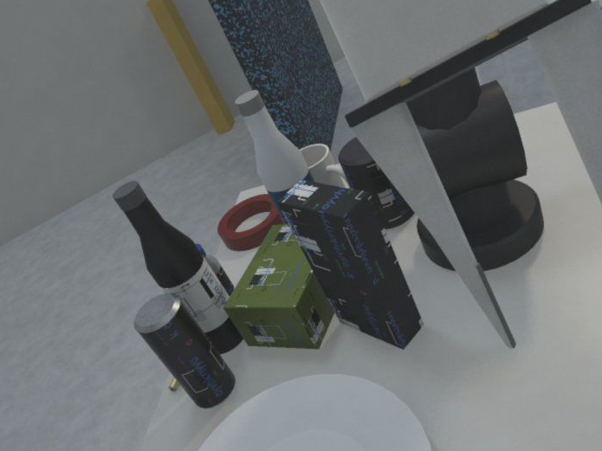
Operator: Measure the bottle at (179, 267) to the can at (184, 350), straight line. Answer in centimeters. Round it.
Robot: 9 centimeters
Operator: Measure the box at (280, 297) to the spot at pixel (81, 436), straight line. Answer in centimeters. Round it.
Robot: 134 centimeters
Operator: Measure the spot at pixel (353, 414) to the spot at pixel (227, 209), straight line. Answer in centimeters. Round it.
Robot: 195 centimeters
Operator: Measure the spot at pixel (475, 422) to the spot at pixel (253, 390), straight line. Answer in centimeters. Round it.
Robot: 24 centimeters
Operator: Measure the spot at pixel (331, 256) to the spot at pixel (206, 344), straight line. Answer in centimeters. Round it.
Robot: 17 centimeters
